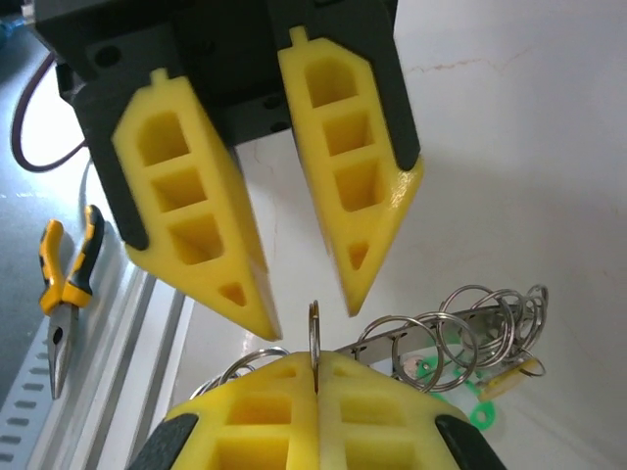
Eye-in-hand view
How far is it from the point at (98, 301) over to the point at (594, 415)?
Options: 0.339m | 0.080m | 0.164m | 0.698m
0.339m
Quick sanity check: the point at (458, 299) more than 0.1m out from the camera?
Options: Yes | No
Yes
If I'm looking through this camera, how far away is the point at (104, 279)?
Options: 0.467m | 0.139m | 0.208m | 0.312m
0.312m
What's the distance from my viewpoint to the point at (594, 415)?
Options: 0.207m | 0.438m
0.207m
The point at (249, 308) closer than the point at (90, 455)?
Options: Yes | No
Yes
how far the point at (458, 299) from the point at (104, 279)
Options: 0.066m | 0.273m | 0.557m | 0.134m
0.273m
